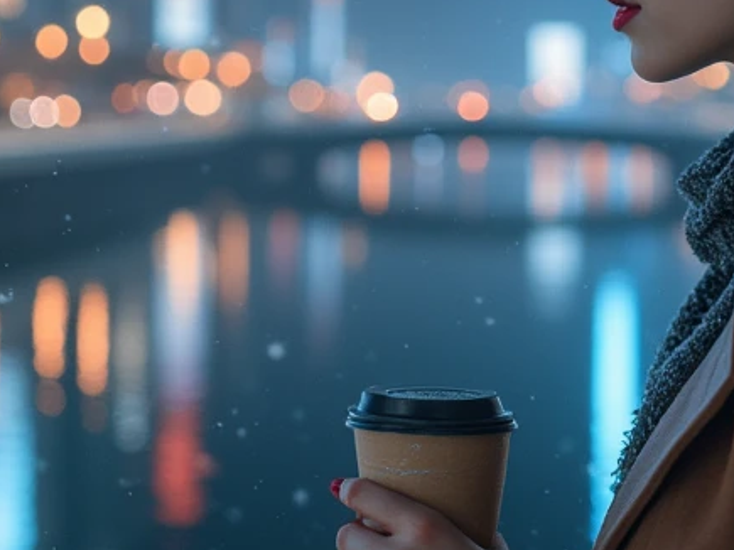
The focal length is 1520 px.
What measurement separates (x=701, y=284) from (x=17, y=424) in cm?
2216

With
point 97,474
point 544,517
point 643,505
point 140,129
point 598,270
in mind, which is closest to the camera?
point 643,505

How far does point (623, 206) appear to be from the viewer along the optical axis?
2495 inches

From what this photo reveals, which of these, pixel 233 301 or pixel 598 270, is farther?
pixel 598 270

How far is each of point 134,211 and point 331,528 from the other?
33.4 m

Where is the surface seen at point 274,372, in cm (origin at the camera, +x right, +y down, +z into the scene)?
(-171, 180, 2858)

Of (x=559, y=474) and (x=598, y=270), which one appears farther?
(x=598, y=270)

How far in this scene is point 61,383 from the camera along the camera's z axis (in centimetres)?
2609

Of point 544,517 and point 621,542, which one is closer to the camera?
point 621,542

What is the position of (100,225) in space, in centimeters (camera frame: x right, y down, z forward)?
(-801, -152, 4661)

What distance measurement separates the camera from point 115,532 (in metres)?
17.4

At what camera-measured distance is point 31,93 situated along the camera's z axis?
72.7 metres

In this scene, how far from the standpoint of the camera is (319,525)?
1742 centimetres

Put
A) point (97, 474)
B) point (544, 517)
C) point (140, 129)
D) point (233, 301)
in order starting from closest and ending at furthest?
point (544, 517) < point (97, 474) < point (233, 301) < point (140, 129)

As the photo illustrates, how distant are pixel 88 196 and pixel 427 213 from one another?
1222cm

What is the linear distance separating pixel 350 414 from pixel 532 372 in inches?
1003

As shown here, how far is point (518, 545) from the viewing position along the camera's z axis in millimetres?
14974

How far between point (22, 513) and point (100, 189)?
28441mm

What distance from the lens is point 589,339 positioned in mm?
30736

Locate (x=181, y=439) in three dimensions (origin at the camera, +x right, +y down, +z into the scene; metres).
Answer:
(-2.70, 2.40, 22.69)

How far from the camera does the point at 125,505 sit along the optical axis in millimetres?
18577

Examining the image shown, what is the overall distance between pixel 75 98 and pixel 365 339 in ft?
166

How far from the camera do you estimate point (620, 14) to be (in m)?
1.46
